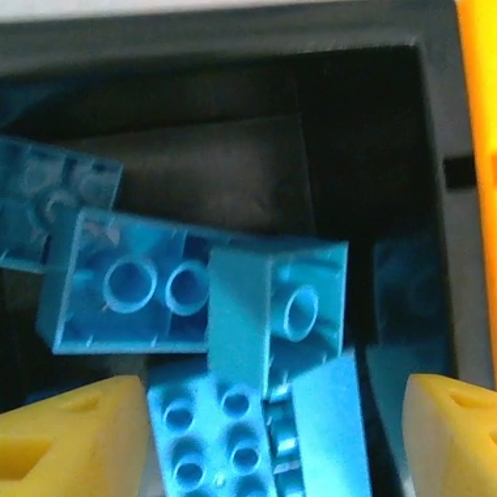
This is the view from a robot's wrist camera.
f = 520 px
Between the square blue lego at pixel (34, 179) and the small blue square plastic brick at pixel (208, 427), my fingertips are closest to the small blue square plastic brick.
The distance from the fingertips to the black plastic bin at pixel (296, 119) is 9.8 centimetres.
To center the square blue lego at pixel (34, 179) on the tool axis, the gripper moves 6.3 centimetres to the left and 2.1 centimetres up.
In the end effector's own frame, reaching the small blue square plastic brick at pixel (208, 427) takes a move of 1.8 centimetres to the left, 4.6 centimetres down and 3.5 centimetres forward.
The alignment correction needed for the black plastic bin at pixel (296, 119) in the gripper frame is 0.7 centimetres to the right and 2.6 centimetres up.
